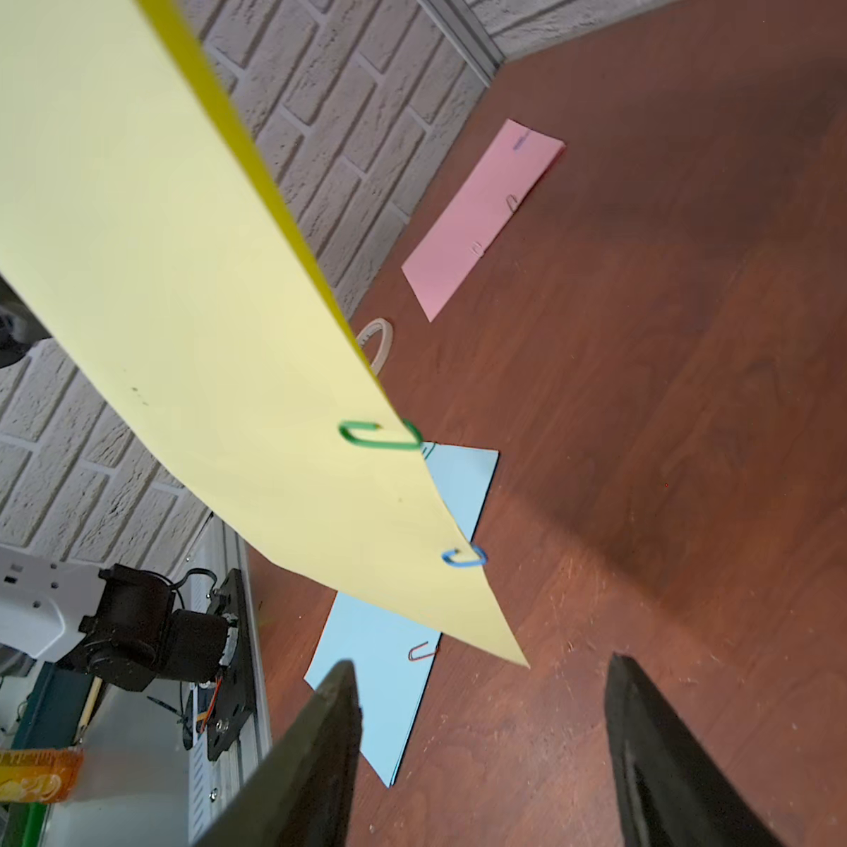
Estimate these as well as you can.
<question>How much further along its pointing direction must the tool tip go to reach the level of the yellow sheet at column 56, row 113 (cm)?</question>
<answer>0.9 cm</answer>
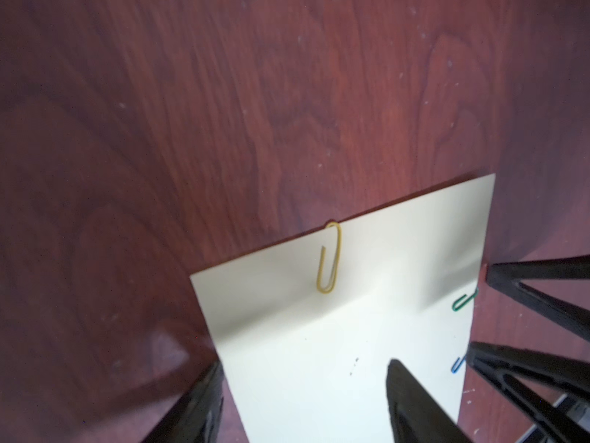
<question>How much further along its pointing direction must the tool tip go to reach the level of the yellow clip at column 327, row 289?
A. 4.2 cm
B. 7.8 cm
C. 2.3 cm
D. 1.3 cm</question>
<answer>C</answer>
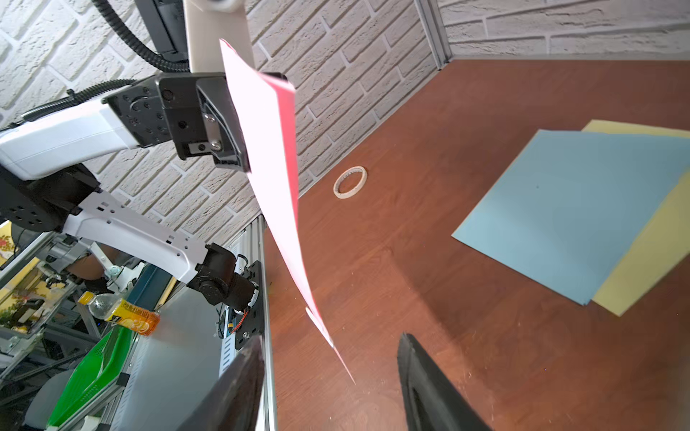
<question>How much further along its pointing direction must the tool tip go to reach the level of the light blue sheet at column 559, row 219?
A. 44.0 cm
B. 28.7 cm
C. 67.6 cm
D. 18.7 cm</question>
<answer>D</answer>
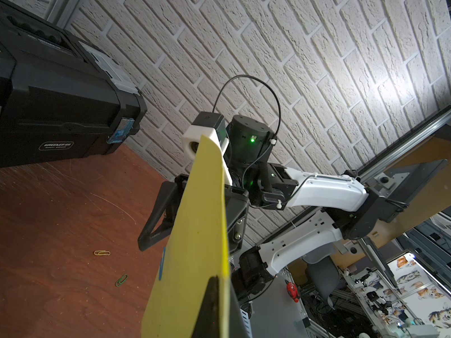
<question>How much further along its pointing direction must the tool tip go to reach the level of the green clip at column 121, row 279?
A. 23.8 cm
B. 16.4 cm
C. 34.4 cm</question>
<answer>B</answer>
